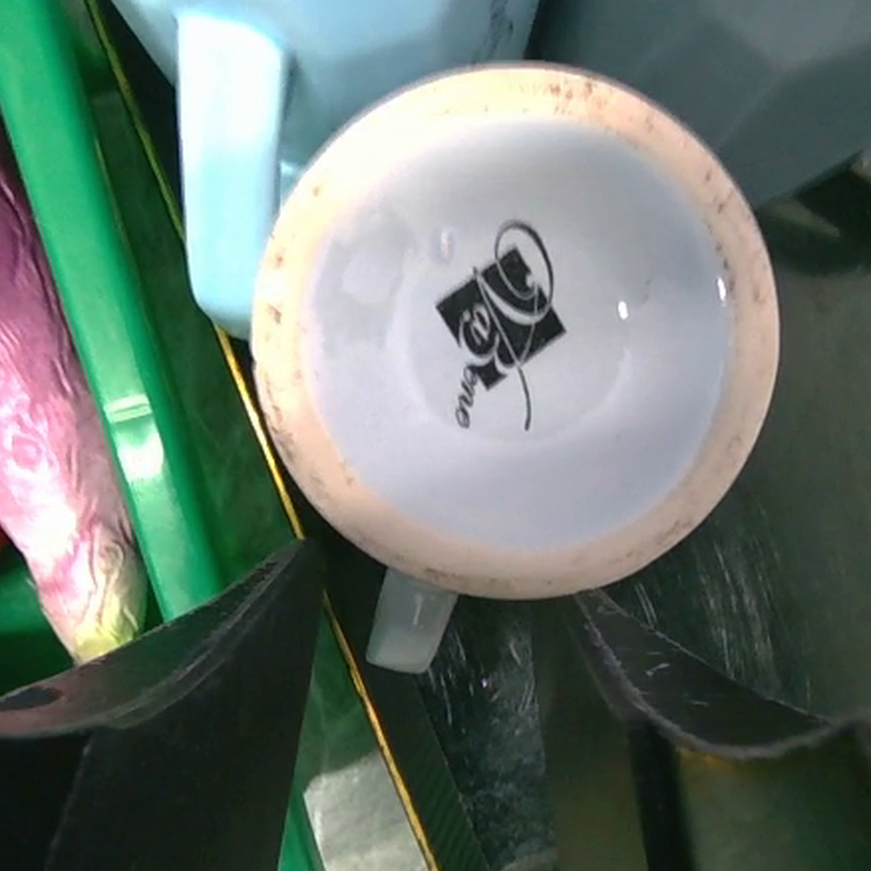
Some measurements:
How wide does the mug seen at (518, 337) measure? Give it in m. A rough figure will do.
roughly 0.06 meters
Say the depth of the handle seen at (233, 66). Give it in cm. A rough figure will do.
roughly 10 centimeters
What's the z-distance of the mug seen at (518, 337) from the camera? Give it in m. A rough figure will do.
roughly 0.10 meters
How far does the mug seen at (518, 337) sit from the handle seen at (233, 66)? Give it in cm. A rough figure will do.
roughly 5 centimeters
